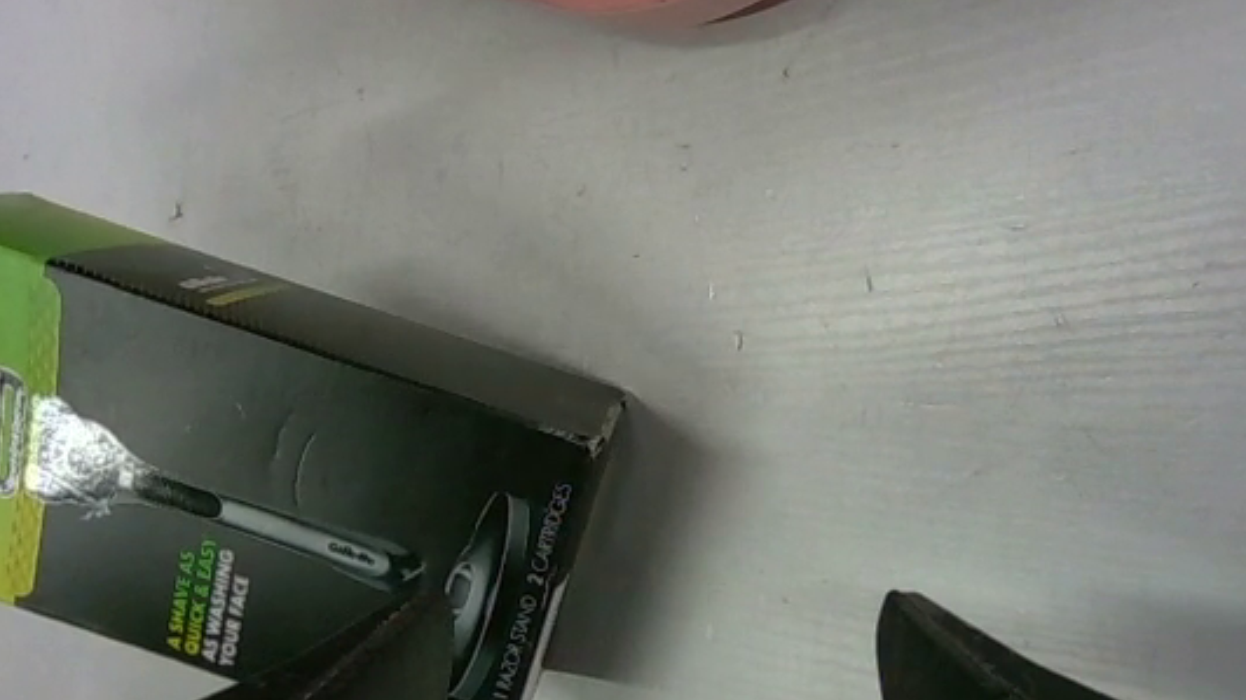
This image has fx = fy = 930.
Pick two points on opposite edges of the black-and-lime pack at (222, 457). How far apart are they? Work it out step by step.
Physical span ≈ 10.4 cm
Endpoints: (159, 651), (280, 281)
Span in the image = √((280 - 159)² + (651 - 281)²) = 389 px
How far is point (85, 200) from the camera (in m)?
0.465
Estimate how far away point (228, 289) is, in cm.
23.8
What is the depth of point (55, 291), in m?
0.215
